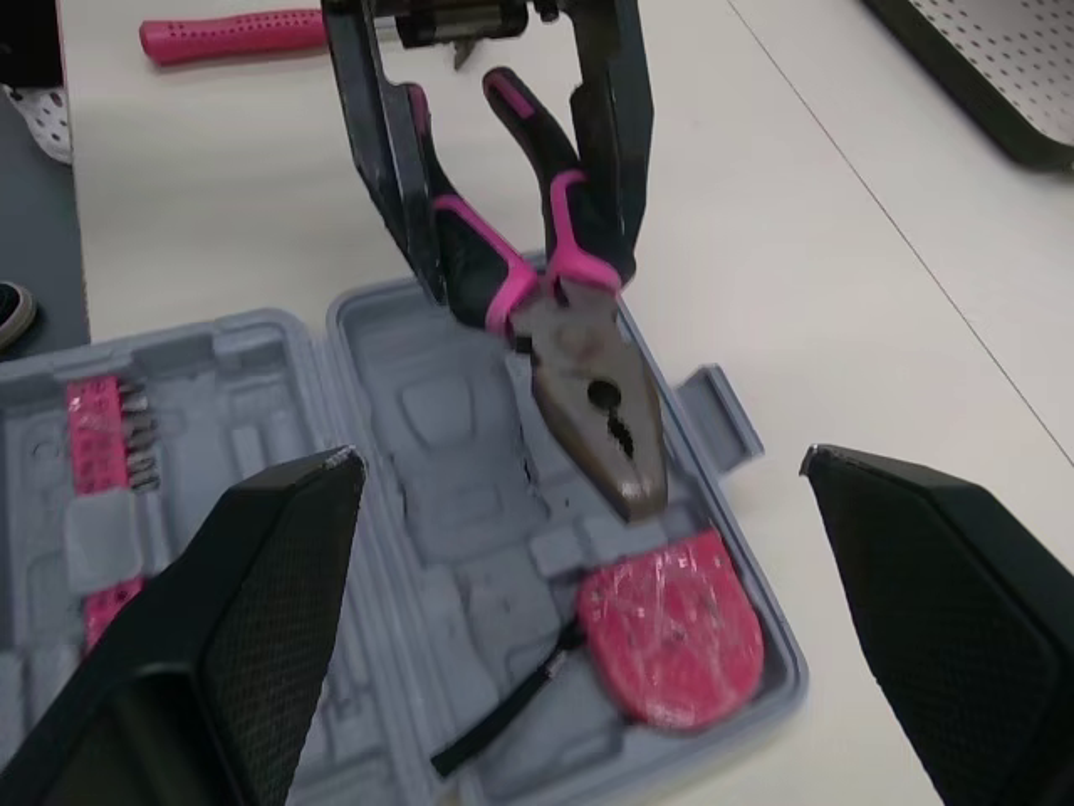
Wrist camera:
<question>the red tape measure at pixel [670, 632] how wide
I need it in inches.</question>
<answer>2.3</answer>
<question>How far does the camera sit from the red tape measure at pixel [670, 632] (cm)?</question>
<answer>21.5</answer>
